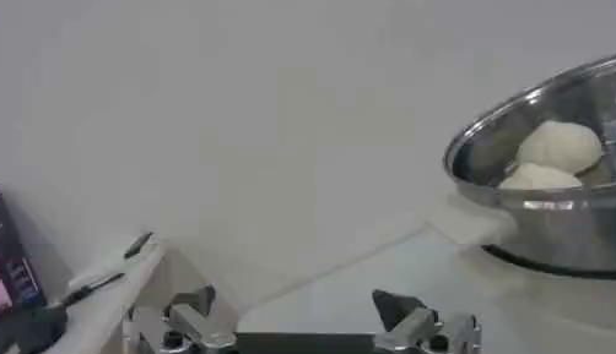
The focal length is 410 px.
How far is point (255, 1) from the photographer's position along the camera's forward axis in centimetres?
66.2

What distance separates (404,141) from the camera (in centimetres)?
72.4

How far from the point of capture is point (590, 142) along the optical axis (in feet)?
1.401

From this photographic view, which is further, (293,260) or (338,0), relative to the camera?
(293,260)

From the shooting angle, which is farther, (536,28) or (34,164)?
(34,164)

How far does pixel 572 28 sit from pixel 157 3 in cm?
65.7

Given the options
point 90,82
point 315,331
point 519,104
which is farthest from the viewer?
point 90,82

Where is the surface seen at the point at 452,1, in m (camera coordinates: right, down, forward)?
(0.222, -0.272, 0.659)

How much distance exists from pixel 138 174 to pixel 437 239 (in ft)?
1.820

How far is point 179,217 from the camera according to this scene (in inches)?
29.98

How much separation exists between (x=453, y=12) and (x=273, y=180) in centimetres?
40.1

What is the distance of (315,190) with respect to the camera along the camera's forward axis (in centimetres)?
74.8

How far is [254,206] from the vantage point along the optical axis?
75.6cm

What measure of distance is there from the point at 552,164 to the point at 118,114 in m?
0.660

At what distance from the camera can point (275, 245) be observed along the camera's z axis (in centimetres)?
77.7

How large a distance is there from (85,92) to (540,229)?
0.717 meters

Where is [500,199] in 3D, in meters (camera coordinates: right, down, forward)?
(0.147, 0.017, 0.323)

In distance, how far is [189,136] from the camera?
721 mm

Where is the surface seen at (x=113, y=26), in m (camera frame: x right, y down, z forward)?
(-0.331, -0.257, 0.672)

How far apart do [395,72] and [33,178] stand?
69.9 cm

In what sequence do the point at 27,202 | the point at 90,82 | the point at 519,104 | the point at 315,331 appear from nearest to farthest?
the point at 519,104 → the point at 315,331 → the point at 90,82 → the point at 27,202

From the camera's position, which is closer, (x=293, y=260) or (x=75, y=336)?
(x=75, y=336)

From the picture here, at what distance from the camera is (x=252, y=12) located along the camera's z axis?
0.666 metres
